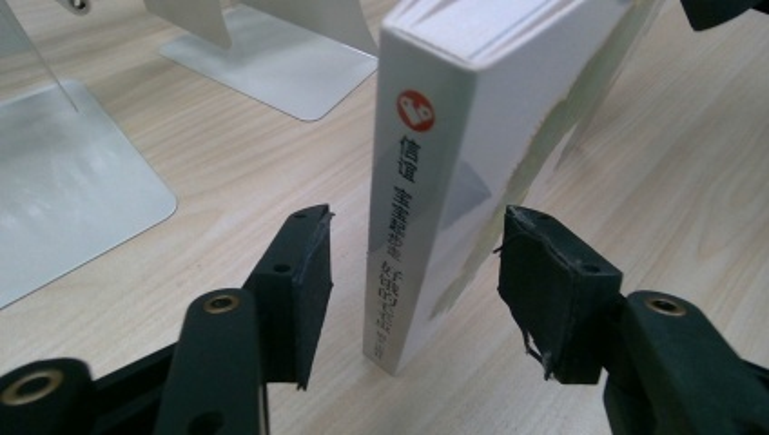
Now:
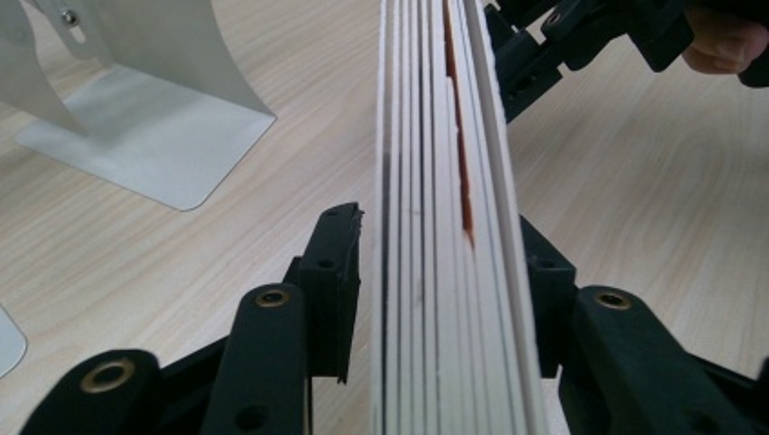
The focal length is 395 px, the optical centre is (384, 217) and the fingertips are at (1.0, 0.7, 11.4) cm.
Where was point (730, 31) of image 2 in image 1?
out of view
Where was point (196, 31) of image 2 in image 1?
out of view
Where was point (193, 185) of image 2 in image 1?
[312, 103]
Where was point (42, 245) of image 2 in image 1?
[185, 132]
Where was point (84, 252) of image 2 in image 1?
[220, 142]
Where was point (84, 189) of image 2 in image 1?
[218, 95]
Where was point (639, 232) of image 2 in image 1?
[726, 192]
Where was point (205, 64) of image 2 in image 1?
[330, 9]
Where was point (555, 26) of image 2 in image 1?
out of view
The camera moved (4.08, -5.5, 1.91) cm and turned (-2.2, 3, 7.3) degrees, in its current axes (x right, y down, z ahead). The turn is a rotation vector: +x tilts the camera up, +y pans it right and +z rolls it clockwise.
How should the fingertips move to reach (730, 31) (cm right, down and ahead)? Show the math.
In image 1: out of view, so can't triangulate
Estimated depth ≈ 14.4 cm
Right of the camera = (x - centre x) * depth / focal length = (730 - 384) * 14.4 / 395 = 12.6 cm
Down from the camera = (y - centre y) * depth / focal length = (31 - 217) * 14.4 / 395 = -6.8 cm
Offset = (right, down, depth) - fingertips = (12.6, -6.8, 14.4) - (1.0, 0.7, 11.4) = (11.6, -7.5, 3.0) cm
Would the fingertips close on that exact spot? no
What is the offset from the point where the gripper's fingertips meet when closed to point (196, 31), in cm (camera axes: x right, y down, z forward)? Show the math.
In image 1: out of view, so can't triangulate
Estimated depth ≈ 22.4 cm
Right of the camera ≈ -10.8 cm
Down from the camera ≈ -10.7 cm
Offset = (right, down, depth) - fingertips = (-10.8, -10.7, 22.4) - (1.0, 0.7, 11.4) = (-11.8, -11.4, 11.0) cm
Would the fingertips close on that exact spot? no
